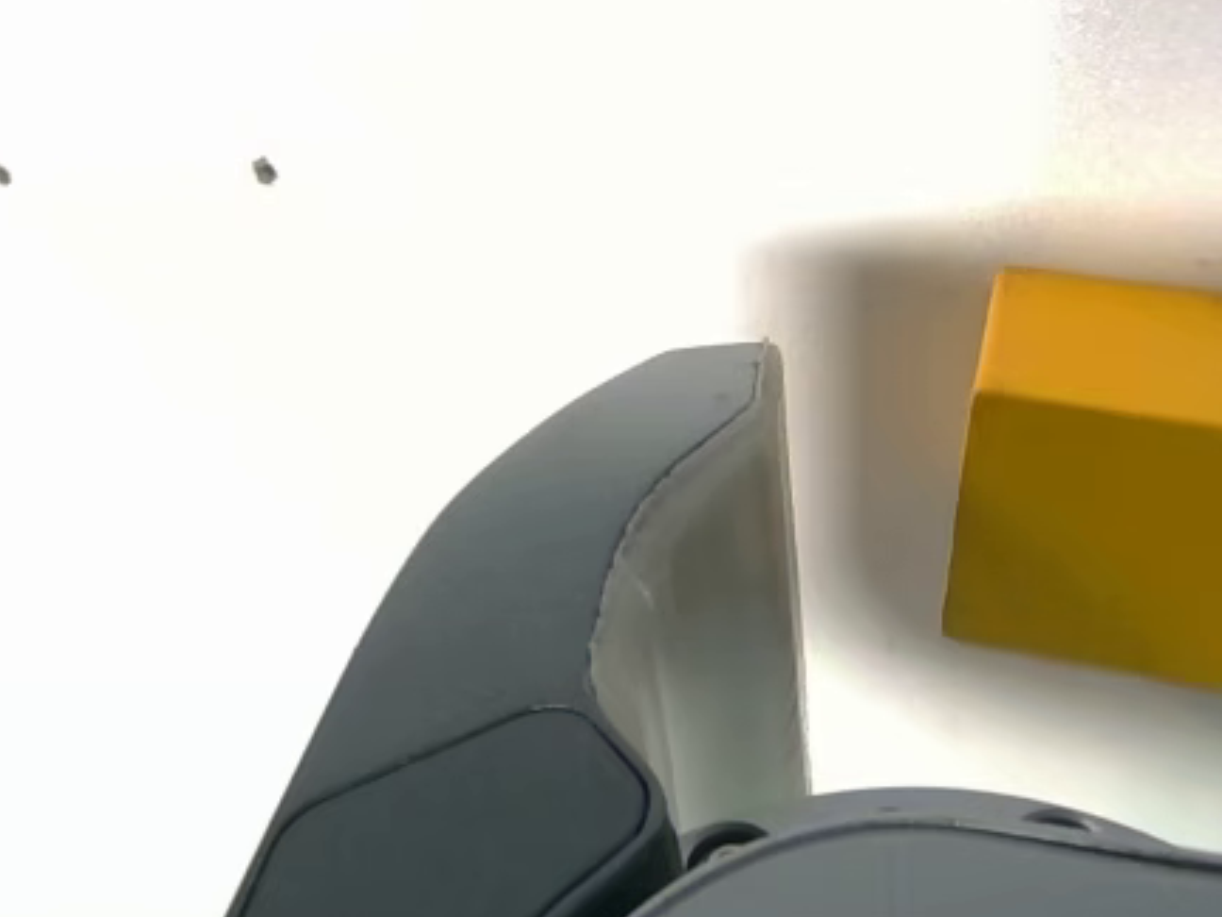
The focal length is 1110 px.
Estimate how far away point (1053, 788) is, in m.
0.22
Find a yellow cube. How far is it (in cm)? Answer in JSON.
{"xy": [1138, 428], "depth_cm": 13.1}
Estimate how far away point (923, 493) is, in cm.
18.9
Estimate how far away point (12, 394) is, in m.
0.23
